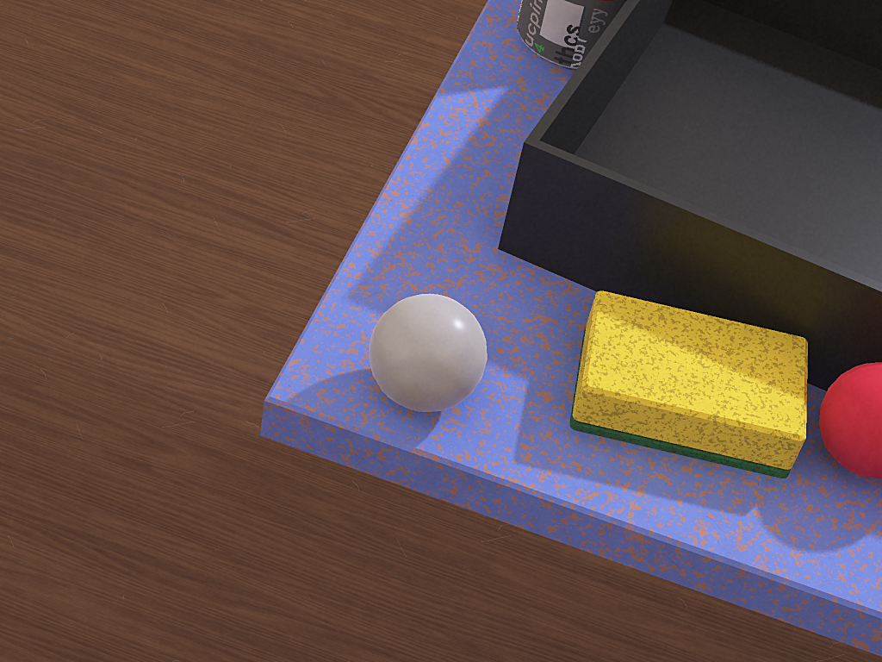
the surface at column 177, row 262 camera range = 78 inches
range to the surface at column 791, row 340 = 33 inches
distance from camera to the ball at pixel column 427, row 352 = 31 inches
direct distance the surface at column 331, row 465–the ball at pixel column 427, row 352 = 41 inches
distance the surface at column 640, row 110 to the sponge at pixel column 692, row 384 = 10 inches
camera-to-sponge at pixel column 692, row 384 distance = 32 inches
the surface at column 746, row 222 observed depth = 37 inches
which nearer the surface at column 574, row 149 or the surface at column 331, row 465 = The surface at column 574, row 149
